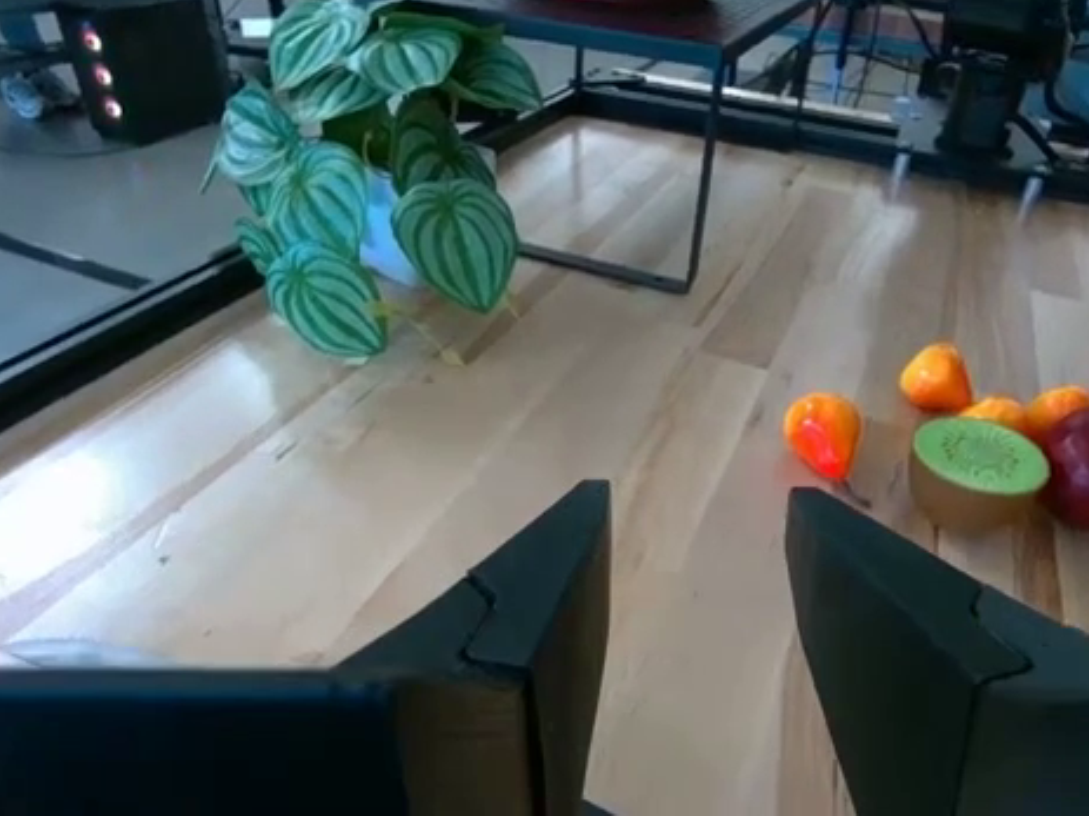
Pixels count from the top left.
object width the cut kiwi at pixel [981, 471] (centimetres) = 5.0
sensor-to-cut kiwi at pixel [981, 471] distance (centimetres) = 28.3
